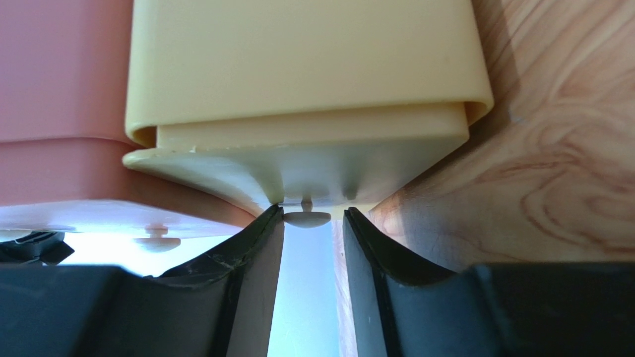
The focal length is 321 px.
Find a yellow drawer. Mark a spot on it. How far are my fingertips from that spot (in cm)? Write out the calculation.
Where the fingertips would meet: pixel (311, 213), depth ≈ 14.9 cm
Yellow drawer: pixel (298, 59), depth ≈ 5.9 cm
Ahead = object depth − fingertip depth = 5.9 − 14.9 = -9.0 cm
Right of the fingertips ≈ -0.2 cm
Down from the fingertips ≈ -3.9 cm
Distance = √(ahead² + right² + down²) = √((-9.0)² + (-0.2)² + (-3.9)²) = 9.8 cm
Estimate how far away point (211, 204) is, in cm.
11.7
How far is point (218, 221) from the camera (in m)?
0.13
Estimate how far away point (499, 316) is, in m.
0.03
